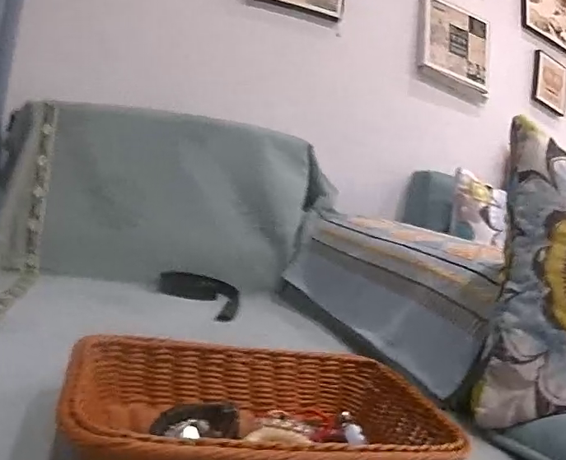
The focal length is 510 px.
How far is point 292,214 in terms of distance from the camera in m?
1.335

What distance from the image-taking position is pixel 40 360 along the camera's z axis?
0.495 meters

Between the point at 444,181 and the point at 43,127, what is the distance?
115.4cm

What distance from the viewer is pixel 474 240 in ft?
4.580

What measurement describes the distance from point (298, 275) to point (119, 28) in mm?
857

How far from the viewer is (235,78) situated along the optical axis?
4.750ft

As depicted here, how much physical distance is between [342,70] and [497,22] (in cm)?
74.5

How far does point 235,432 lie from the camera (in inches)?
12.45

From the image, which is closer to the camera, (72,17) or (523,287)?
(523,287)

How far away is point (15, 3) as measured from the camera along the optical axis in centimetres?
116.2

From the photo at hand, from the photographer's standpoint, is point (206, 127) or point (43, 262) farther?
point (206, 127)

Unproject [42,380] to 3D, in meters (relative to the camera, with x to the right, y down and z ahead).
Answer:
(-0.236, 0.143, 0.442)

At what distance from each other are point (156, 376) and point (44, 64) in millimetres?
1181

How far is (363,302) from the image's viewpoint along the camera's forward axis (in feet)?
3.068

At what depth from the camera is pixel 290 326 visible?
3.067 feet

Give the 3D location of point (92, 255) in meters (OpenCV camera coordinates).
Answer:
(-0.446, 0.051, 1.140)

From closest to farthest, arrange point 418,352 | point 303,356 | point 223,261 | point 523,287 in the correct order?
point 303,356 → point 523,287 → point 418,352 → point 223,261

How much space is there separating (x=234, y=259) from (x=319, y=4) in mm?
863

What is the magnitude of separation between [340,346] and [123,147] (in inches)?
28.60

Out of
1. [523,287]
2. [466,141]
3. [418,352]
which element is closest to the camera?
[523,287]

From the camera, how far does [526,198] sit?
1.894 feet

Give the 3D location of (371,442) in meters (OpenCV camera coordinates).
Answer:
(0.085, 0.185, 0.424)

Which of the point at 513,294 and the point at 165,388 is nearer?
the point at 165,388
